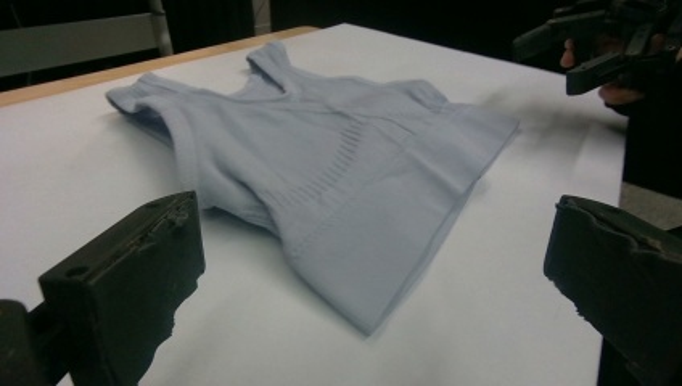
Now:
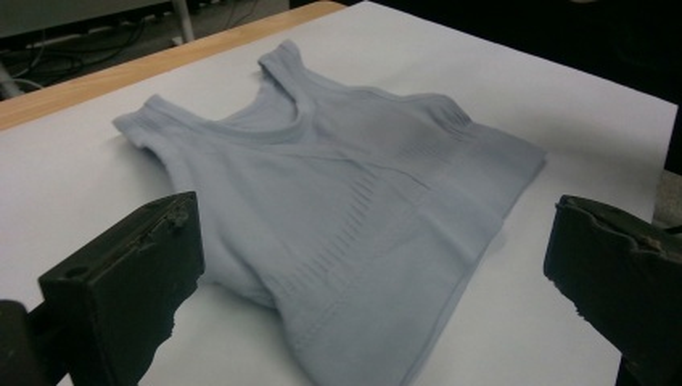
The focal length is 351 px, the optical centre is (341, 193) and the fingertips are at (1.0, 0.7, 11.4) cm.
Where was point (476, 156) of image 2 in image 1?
[456, 124]
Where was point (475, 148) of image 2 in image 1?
[454, 119]
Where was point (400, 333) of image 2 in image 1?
[395, 249]
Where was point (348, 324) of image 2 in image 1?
[344, 236]
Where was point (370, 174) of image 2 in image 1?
[358, 121]
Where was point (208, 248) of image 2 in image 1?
[204, 170]
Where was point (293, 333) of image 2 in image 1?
[290, 242]
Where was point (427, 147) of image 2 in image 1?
[409, 114]
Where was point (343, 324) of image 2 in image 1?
[339, 235]
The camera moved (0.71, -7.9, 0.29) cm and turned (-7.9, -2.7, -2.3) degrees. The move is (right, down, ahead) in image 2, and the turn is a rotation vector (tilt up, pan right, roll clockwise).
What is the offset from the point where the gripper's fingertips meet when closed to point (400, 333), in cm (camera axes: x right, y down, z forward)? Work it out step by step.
Same point in image 1: (395, 249)
Lens distortion: small
Corrected for the turn = (395, 249) rotated by (7.9, 2.7, 2.3) degrees = (410, 203)
Shift in y = 203 - 333 = -130 px
Pixels from centre = 203 - 193 = 10 px
Depth = (focal length * move down - pixels from centre * move ahead) / shift = (351 * (-7.9) - 10 * 0.29) / (-130) = (-2772.9 - 2.9) / (-130) = -2775.8 / (-130) = 21.4 cm
Right of the camera = (x - centre x) * depth / focal length = (400 - 341) * 21.4 / 351 = 3.6 cm
Down from the camera = (y - centre y) * depth / focal length = (333 - 193) * 21.4 / 351 = 8.5 cm
Offset = (right, down, depth) - fingertips = (3.6, 8.5, 21.4) - (1.0, 0.7, 11.4) = (2.6, 7.8, 10.0) cm
Between the fingers? no
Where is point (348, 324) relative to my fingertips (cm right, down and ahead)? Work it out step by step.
Same point in image 1: (344, 236)
Lens distortion: small
Corrected for the turn = (344, 236) rotated by (7.9, 2.7, 2.3) degrees = (360, 188)
Shift in y = 188 - 324 = -136 px
Pixels from centre = 188 - 193 = -5 px
Depth = (focal length * move down - pixels from centre * move ahead) / shift = (351 * (-7.9) - (-5) * 0.29) / (-136) = (-2772.9 - (-1.45)) / (-136) = -2771.45 / (-136) = 20.4 cm
Right of the camera = (x - centre x) * depth / focal length = (348 - 341) * 20.4 / 351 = 0.4 cm
Down from the camera = (y - centre y) * depth / focal length = (324 - 193) * 20.4 / 351 = 7.6 cm
Offset = (right, down, depth) - fingertips = (0.4, 7.6, 20.4) - (1.0, 0.7, 11.4) = (-0.6, 6.9, 9.0) cm
Between the fingers? no
